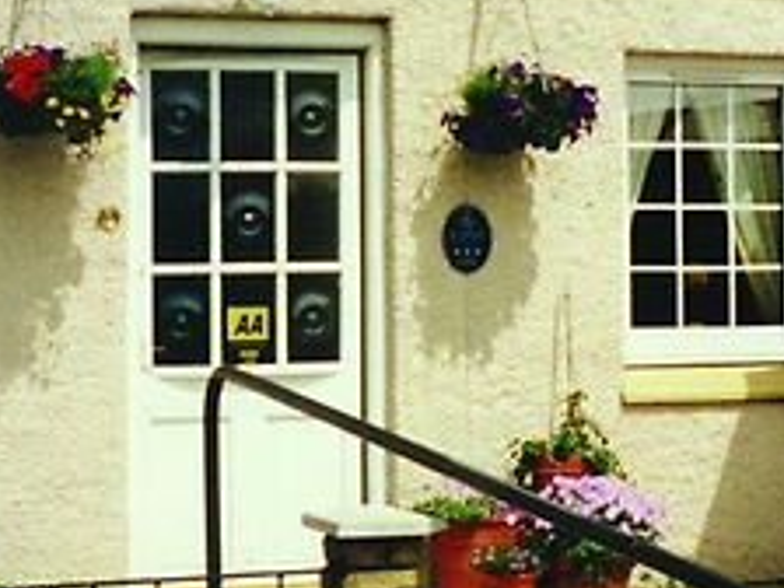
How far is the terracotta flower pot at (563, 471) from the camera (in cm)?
1018.8
